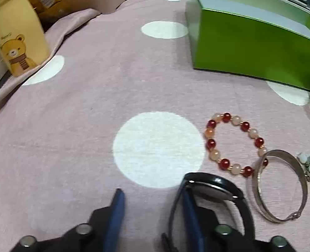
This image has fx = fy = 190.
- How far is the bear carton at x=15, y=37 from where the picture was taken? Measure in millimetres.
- The bear carton at x=15, y=37 sits about 174 mm away.
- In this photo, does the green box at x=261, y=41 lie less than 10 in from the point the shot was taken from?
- yes
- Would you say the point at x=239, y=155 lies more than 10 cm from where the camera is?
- yes
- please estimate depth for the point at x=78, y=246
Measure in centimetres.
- Close to 6.2 cm.
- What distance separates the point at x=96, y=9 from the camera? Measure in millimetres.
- About 317 mm.
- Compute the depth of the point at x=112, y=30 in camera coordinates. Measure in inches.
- Depth: 10.6 in.
